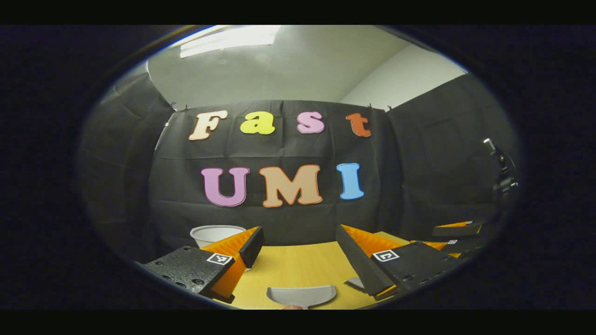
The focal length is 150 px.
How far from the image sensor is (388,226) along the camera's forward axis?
60.4 centimetres

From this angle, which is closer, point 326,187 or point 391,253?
point 391,253

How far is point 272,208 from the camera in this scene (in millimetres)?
577

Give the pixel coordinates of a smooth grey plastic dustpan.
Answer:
(301,295)

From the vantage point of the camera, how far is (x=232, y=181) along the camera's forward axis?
579 millimetres

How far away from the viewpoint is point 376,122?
0.683 meters

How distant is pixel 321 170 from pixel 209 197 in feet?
1.701

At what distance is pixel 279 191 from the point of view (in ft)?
1.969

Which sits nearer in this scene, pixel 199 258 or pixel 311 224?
pixel 199 258

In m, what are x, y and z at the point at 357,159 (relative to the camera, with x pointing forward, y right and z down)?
(0.670, 0.290, -0.050)

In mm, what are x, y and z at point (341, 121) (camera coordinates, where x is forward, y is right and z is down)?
(705, 224, -278)

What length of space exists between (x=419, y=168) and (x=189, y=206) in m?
1.142

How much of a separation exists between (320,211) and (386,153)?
0.464 m

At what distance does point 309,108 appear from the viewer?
69.4cm

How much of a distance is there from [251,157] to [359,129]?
55.4 centimetres

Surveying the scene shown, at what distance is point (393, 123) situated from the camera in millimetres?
657

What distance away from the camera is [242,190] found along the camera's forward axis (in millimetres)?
577
